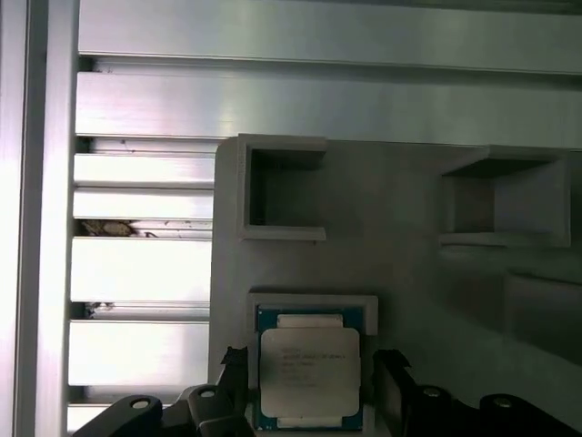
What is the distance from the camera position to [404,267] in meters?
0.171

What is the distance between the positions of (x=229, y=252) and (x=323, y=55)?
0.349ft

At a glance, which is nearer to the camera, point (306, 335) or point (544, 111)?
point (306, 335)

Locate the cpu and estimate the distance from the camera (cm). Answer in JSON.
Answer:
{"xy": [309, 371], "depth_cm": 15.4}

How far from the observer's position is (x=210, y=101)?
0.571 ft

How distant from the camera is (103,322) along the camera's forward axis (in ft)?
0.556

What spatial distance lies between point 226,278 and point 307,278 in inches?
1.48

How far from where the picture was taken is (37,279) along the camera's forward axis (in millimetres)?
170

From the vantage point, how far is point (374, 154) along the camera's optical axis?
17.2 centimetres

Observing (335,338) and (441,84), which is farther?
(441,84)

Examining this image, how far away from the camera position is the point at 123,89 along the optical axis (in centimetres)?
17.3

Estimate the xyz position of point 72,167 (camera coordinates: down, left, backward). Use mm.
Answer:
(-27, 106, -173)

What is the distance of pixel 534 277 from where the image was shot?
0.547 feet

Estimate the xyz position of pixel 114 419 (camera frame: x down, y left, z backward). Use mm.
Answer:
(51, 46, -92)

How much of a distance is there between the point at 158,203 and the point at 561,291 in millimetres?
179

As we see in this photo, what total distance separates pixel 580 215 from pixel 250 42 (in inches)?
7.15

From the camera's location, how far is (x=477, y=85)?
0.595 ft

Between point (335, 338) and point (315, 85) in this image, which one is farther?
point (315, 85)
